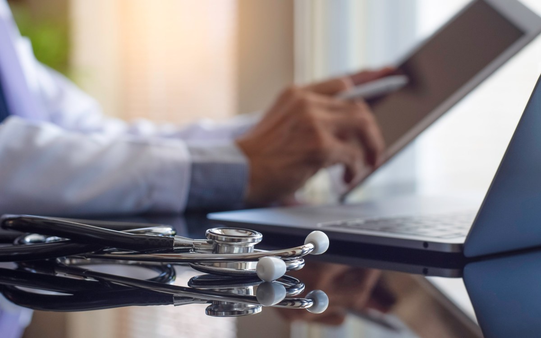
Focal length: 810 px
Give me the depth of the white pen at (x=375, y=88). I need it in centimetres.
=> Depth: 111.0 cm.
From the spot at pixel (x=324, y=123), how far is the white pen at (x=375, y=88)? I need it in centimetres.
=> ~9.4 cm
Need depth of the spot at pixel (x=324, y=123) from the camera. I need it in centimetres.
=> The camera is 107.7 cm from the spot at pixel (x=324, y=123).
